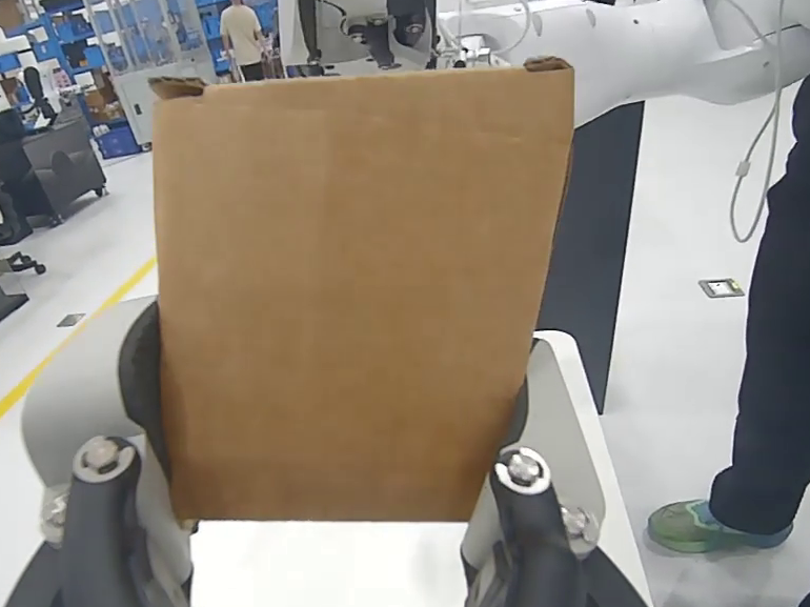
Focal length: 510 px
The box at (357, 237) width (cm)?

Something like 7.6 centimeters.

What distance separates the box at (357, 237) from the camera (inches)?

Close to 3.8 inches.

